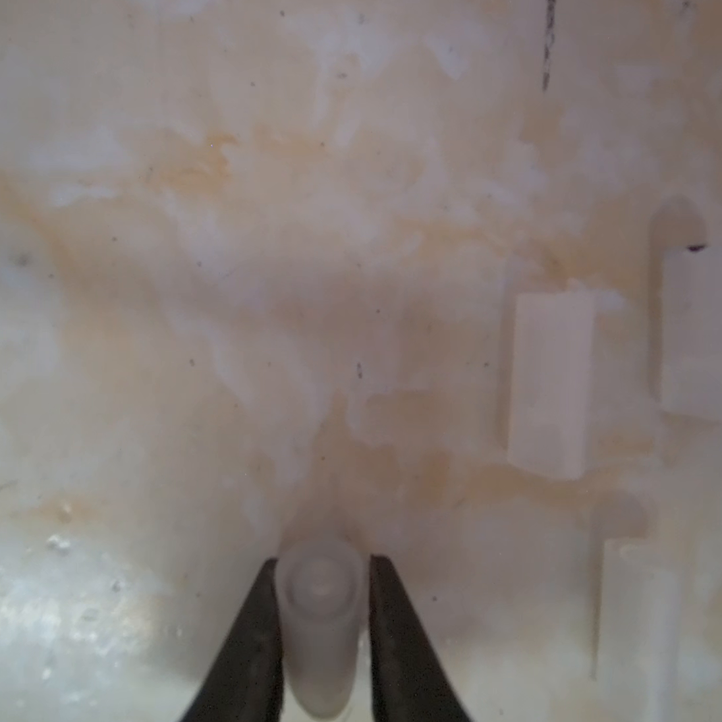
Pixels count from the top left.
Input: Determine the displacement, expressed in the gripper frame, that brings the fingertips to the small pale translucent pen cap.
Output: The hand-frame displacement from the fingertips to the small pale translucent pen cap is 2 mm to the left, 8 mm up and 1 mm back.
